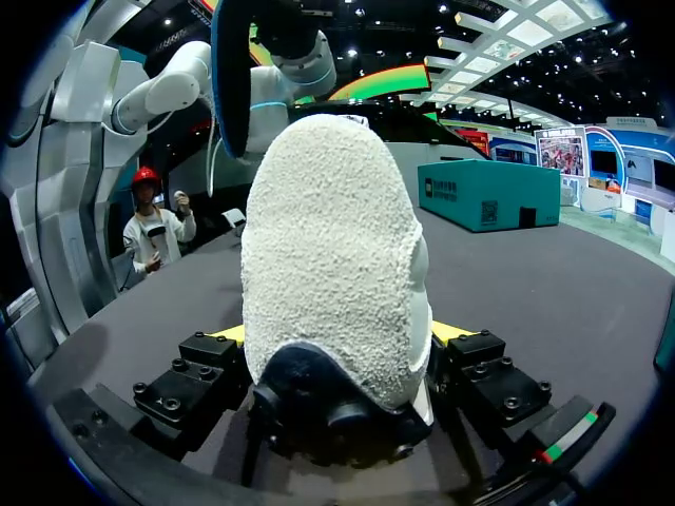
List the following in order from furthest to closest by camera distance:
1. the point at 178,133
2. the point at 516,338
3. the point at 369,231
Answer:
the point at 178,133, the point at 516,338, the point at 369,231

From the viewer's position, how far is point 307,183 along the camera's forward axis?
67 millimetres

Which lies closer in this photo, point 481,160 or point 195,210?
point 481,160

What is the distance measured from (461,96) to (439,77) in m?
0.91

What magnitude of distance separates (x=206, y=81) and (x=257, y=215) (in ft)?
1.80

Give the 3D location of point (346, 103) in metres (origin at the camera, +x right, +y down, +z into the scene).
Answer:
(0.077, -1.599, 2.212)

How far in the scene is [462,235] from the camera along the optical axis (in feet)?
1.21

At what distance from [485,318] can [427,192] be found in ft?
1.74

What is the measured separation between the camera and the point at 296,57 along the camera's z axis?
0.820 feet

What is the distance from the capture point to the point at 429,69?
4.85m

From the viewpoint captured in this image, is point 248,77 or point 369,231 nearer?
point 369,231

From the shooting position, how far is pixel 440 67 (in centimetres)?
467.4

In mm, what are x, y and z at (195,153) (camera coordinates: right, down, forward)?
(-1963, -1224, 2410)

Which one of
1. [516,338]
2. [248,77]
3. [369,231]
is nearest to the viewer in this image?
[369,231]

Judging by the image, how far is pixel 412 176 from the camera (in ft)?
8.07

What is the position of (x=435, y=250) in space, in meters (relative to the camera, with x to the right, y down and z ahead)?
(0.143, 0.011, 0.315)

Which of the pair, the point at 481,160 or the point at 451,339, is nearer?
the point at 451,339

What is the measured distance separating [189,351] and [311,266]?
60 millimetres

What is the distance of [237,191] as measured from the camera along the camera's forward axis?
2.47 meters

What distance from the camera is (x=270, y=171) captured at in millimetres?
69

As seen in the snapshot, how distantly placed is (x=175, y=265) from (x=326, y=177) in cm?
45.2

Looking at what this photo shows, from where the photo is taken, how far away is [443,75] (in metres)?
4.90

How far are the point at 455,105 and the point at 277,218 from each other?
301.47 inches
